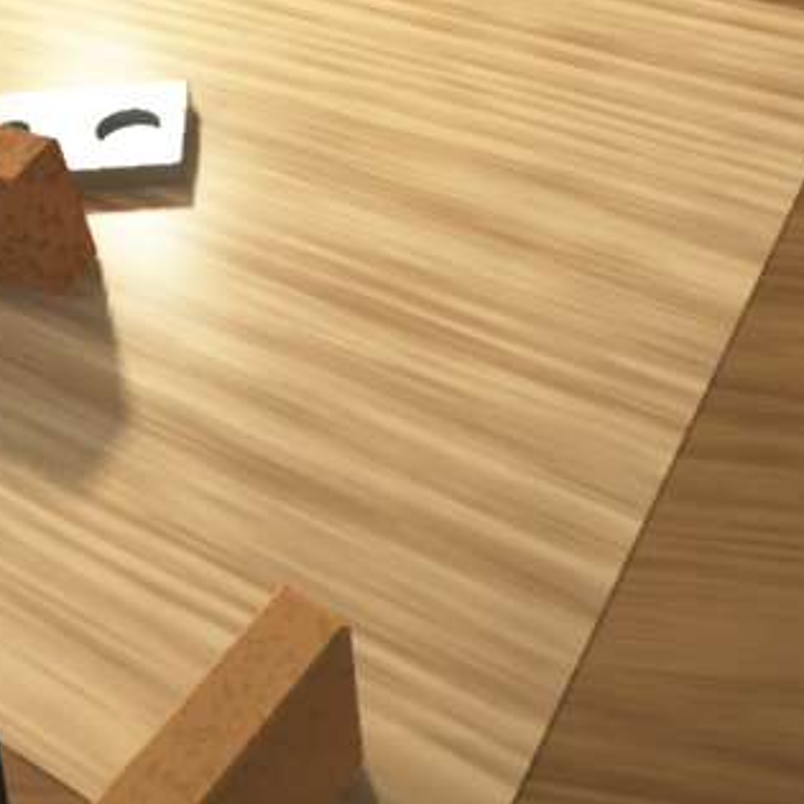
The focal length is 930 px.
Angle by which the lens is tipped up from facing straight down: 40 deg
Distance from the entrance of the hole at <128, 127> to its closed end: 0.4 cm
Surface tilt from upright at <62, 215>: 0 deg
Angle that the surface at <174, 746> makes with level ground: 0 deg
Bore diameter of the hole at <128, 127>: 2.2 cm
